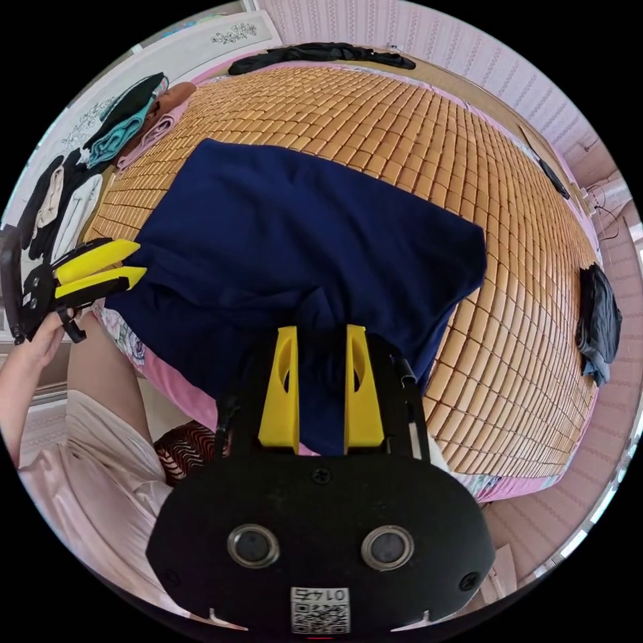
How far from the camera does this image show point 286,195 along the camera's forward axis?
182mm

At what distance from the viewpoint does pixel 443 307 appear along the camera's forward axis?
169mm

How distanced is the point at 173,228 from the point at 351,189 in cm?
23.4

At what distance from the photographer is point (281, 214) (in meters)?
0.181

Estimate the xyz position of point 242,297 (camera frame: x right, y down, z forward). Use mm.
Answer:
(-83, -32, 182)

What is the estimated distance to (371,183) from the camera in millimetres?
184

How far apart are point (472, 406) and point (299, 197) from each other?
0.330m

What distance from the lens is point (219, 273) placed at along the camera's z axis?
0.605 feet

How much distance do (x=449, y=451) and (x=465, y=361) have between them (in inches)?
4.84

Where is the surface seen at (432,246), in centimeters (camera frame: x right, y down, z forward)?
(12.2, -9.1, 17.6)

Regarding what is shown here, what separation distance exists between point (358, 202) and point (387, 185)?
0.173ft

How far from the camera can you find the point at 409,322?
0.175 metres

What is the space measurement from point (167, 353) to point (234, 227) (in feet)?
0.595

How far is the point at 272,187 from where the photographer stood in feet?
0.600

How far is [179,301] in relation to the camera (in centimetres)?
19.2

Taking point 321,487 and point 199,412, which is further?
point 199,412

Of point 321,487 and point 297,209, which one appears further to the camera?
point 297,209

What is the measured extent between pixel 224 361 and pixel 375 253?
19.8cm

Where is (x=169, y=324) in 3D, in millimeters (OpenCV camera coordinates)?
(-195, -5, 193)

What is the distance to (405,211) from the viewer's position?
18.1 cm
